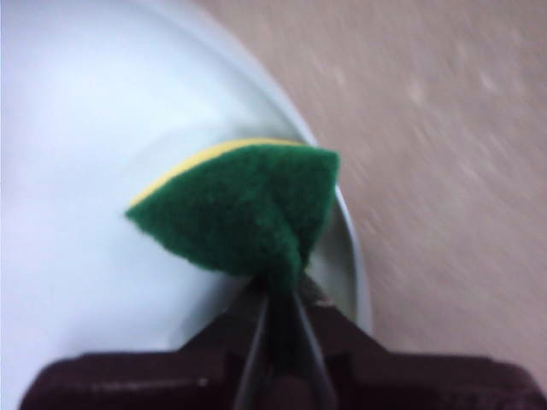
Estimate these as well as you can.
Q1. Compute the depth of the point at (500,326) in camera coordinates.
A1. 29.6 centimeters

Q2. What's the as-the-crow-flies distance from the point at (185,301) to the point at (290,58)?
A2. 21.4 centimeters

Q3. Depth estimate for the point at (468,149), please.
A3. 34.6 centimeters

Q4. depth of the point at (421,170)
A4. 32.6 centimeters

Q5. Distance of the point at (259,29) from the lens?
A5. 32.8 centimeters

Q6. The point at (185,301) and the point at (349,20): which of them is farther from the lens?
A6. The point at (349,20)

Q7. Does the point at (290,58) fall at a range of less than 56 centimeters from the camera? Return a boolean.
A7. True

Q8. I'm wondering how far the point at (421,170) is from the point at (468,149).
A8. 5.7 centimeters

